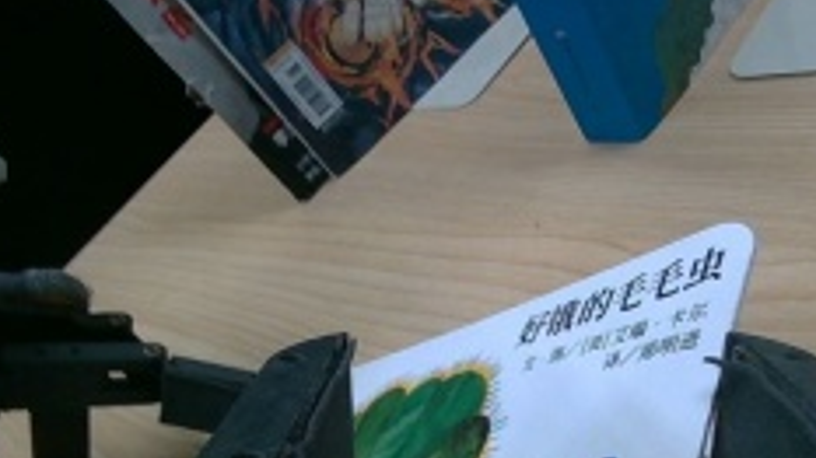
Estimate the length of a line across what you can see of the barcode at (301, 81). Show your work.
Physical size ≈ 3.9 cm
Edges: (278, 54), (332, 118)
Size in pixels = √((332 − 278)² + (118 − 54)²) = 84 px
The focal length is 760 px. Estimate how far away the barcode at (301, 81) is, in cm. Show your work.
Depth = focal length × physical size / size in pixels = 760 × 3.9 / 84 = 35.3 cm
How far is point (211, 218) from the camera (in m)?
0.45
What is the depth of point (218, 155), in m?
0.52
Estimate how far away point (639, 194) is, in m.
0.26
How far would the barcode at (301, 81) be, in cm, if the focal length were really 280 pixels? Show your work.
Depth = focal length × physical size / size in pixels = 280 × 3.9 / 84 = 13.0 cm
